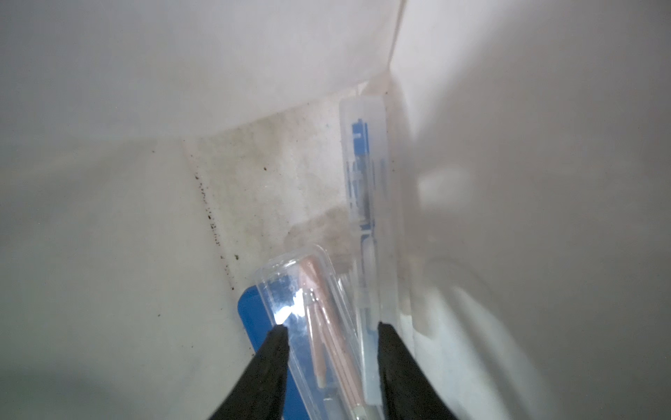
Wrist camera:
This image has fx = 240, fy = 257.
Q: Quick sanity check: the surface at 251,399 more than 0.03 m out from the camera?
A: yes
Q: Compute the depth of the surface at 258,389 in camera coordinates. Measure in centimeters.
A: 6.5 cm
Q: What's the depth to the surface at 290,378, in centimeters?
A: 21.0 cm
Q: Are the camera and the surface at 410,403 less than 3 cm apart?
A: no
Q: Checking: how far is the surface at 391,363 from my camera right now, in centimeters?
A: 7.6 cm
